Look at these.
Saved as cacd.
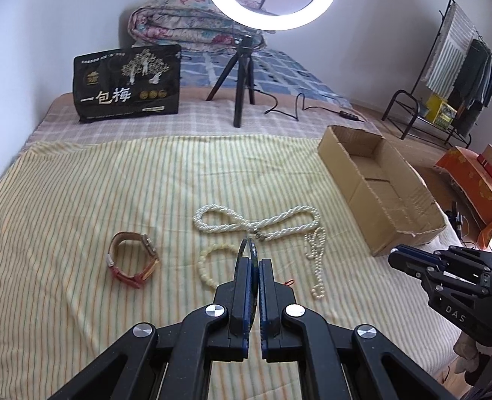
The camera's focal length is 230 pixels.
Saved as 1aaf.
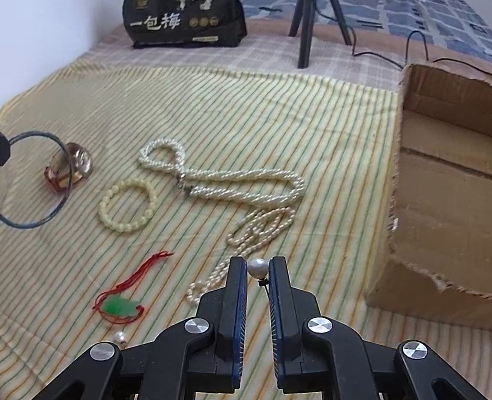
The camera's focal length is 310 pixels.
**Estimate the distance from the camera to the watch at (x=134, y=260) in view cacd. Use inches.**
The watch at (x=134, y=260) in view cacd is at a depth of 9.0 inches.

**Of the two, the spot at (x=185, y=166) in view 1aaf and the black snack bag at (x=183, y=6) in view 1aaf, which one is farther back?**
Out of the spot at (x=185, y=166) in view 1aaf and the black snack bag at (x=183, y=6) in view 1aaf, the one further from the camera is the black snack bag at (x=183, y=6) in view 1aaf.

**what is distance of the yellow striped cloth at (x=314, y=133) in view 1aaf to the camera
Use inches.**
The estimated depth of the yellow striped cloth at (x=314, y=133) in view 1aaf from the camera is 12.1 inches.

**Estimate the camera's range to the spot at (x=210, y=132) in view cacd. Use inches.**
The range from the camera to the spot at (x=210, y=132) in view cacd is 16.8 inches.

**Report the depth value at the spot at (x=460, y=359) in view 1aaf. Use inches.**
In camera coordinates, the spot at (x=460, y=359) in view 1aaf has a depth of 5.8 inches.

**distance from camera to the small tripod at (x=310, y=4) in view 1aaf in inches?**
Measured from the camera, the small tripod at (x=310, y=4) in view 1aaf is 15.1 inches away.

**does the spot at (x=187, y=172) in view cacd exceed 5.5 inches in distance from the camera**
yep

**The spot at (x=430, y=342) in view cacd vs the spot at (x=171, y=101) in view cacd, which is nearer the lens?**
Between the spot at (x=171, y=101) in view cacd and the spot at (x=430, y=342) in view cacd, the nearer to the camera turns out to be the spot at (x=430, y=342) in view cacd.

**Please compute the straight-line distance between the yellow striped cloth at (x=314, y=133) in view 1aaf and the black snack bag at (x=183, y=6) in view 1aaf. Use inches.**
The distance of the yellow striped cloth at (x=314, y=133) in view 1aaf from the black snack bag at (x=183, y=6) in view 1aaf is about 14.4 inches.

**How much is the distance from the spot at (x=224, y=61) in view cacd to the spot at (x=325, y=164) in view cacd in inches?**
The vector from the spot at (x=224, y=61) in view cacd to the spot at (x=325, y=164) in view cacd has a length of 30.9 inches.

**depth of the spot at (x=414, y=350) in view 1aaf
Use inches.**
From the lens, the spot at (x=414, y=350) in view 1aaf is about 2.5 inches away.

